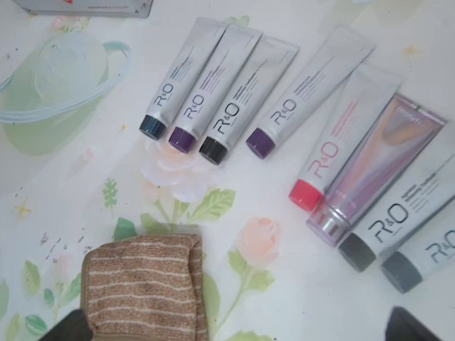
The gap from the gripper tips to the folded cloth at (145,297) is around 237 millimetres.
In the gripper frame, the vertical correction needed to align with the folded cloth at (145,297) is 168 millimetres down.
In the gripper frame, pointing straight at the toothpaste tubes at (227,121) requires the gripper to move down.
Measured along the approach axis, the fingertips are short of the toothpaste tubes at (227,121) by 254 millimetres.
